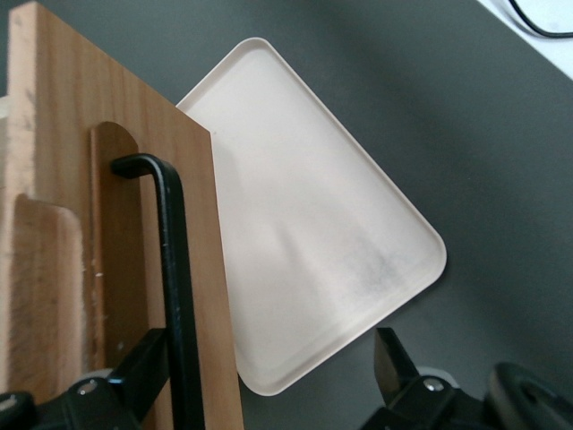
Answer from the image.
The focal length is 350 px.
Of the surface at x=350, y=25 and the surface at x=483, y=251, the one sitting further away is the surface at x=350, y=25.
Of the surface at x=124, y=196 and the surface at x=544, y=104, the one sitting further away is the surface at x=544, y=104.
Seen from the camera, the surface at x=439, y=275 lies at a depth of 0.340 metres.
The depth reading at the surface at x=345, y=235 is 0.386 metres.
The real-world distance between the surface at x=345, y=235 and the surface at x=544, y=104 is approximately 0.236 metres.
